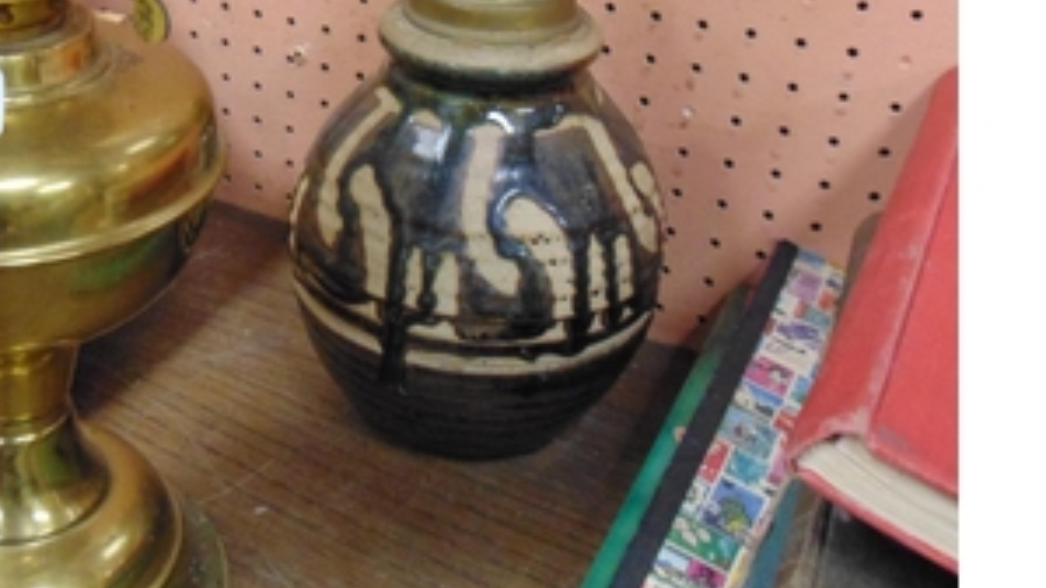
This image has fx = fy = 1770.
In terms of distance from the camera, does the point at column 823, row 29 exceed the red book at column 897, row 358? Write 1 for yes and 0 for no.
1
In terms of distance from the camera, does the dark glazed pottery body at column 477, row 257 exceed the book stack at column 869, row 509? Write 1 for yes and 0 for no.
1
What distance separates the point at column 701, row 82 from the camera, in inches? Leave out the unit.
31.5
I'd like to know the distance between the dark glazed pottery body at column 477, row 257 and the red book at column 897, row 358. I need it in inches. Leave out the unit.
6.6
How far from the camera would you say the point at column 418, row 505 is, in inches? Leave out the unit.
29.2
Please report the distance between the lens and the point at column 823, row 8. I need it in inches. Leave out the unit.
29.9
